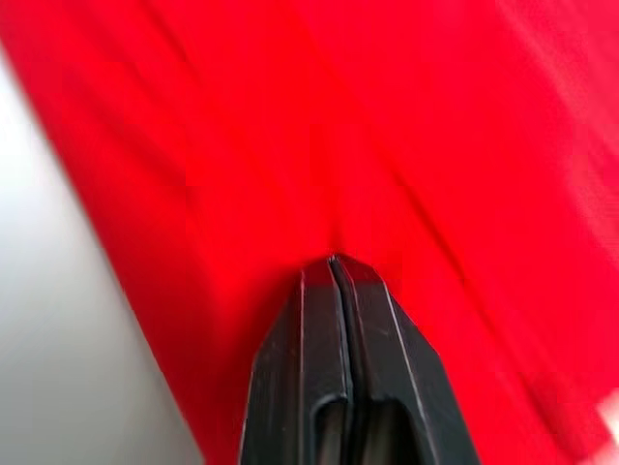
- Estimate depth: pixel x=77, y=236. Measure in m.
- Around 0.092 m
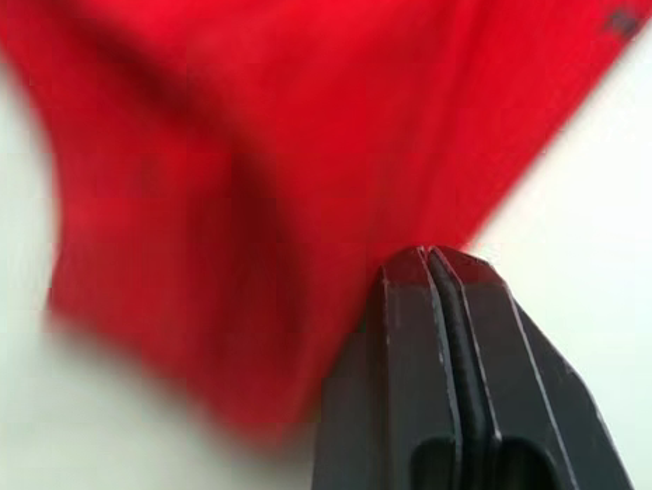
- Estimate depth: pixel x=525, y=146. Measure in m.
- Around 0.104 m
